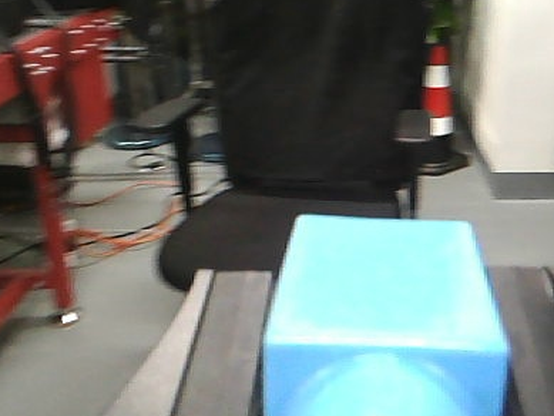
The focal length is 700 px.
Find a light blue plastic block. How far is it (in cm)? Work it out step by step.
Location: (386, 348)
Endpoints: (264, 354), (507, 354)
Span in the image = 507 - 264 = 243 px
True span: about 2.8 cm
Distance = focal length * true span / span in the image = 700 * 2.8 / 243 = 8.1 cm
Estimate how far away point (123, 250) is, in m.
2.23
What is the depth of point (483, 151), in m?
2.73
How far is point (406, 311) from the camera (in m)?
0.09
